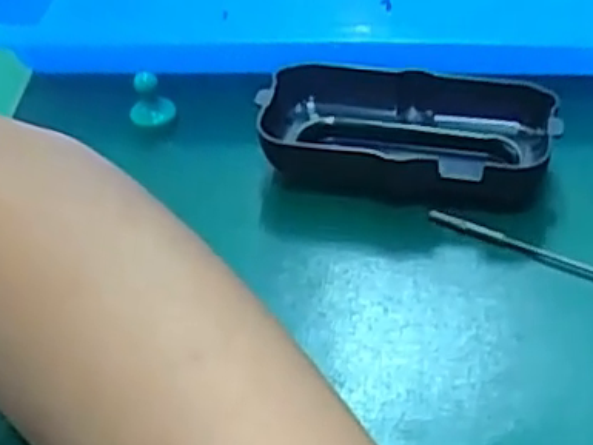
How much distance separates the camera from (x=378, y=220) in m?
0.327

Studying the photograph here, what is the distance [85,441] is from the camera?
0.223 metres

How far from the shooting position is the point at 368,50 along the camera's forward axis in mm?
352

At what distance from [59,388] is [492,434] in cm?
12.2

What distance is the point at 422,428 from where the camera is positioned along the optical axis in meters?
0.262

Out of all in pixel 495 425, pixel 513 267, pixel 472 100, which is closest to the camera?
pixel 495 425

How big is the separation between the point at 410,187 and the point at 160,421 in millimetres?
152

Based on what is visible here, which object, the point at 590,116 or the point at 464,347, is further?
the point at 590,116

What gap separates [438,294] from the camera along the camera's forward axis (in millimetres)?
294

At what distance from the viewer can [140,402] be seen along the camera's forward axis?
8.25 inches

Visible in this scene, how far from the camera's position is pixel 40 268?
0.238 m

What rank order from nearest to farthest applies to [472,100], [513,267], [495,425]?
[495,425]
[513,267]
[472,100]

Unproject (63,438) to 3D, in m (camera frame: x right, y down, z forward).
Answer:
(-0.059, 0.055, 0.229)

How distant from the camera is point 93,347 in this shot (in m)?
0.223

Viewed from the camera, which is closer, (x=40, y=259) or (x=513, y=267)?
(x=40, y=259)

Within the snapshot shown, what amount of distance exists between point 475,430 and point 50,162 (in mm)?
147

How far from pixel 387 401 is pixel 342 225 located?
0.082 metres

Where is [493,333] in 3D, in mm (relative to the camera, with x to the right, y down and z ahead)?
(64, 36, 280)

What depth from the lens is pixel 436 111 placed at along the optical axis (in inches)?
13.57

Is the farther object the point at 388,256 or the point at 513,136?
the point at 513,136

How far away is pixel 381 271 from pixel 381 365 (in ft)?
0.134

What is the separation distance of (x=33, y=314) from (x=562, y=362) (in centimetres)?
15.7

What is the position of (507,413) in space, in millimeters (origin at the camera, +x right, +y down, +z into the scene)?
(64, 58, 261)
